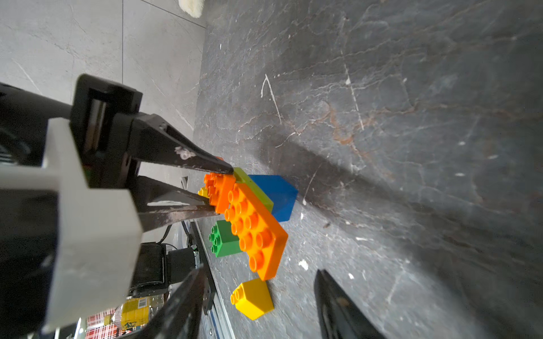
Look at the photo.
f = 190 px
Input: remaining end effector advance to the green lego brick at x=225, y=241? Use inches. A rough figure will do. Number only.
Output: 4
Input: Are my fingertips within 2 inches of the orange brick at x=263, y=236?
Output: yep
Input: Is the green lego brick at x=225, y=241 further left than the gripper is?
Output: yep
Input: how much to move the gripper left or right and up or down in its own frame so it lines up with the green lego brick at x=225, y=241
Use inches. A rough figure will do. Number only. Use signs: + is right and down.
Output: (-2, 4)
